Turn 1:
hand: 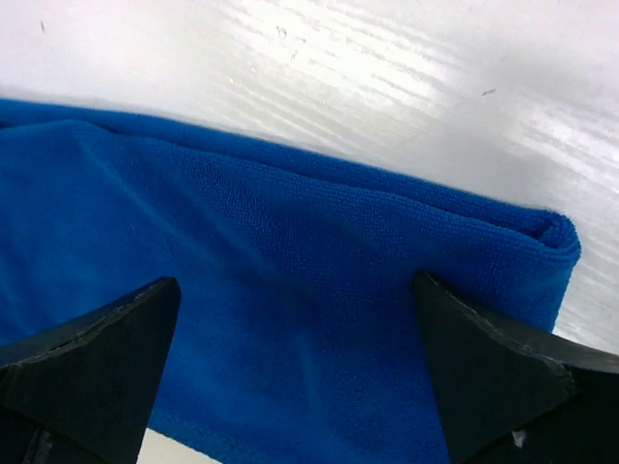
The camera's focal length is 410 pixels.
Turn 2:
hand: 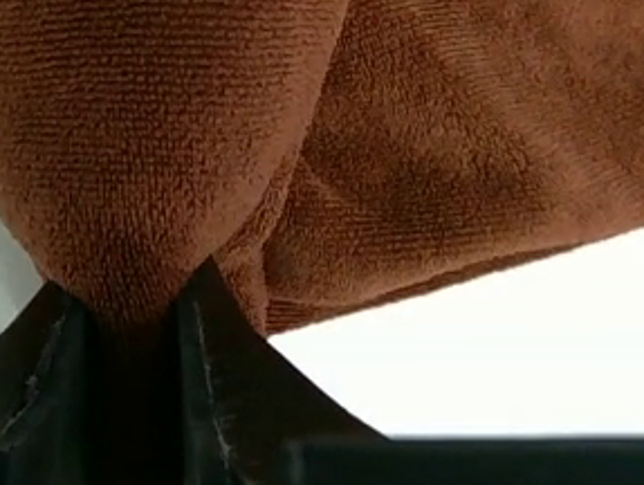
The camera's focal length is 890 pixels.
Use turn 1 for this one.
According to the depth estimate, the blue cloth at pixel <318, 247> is 15.0 cm from the camera.
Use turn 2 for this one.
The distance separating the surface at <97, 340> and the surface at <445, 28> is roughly 8.6 cm.
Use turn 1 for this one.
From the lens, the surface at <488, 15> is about 12.0 cm away.
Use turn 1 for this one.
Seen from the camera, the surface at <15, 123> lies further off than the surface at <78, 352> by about 10.9 cm.
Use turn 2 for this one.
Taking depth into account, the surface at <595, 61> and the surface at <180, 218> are 9.9 cm apart.
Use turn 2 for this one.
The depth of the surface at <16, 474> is 6.5 cm.
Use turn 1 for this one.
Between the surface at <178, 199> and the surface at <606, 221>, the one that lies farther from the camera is the surface at <178, 199>.
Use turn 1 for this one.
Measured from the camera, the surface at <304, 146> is 15.3 cm away.
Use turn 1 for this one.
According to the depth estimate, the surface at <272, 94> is 15.1 cm from the camera.
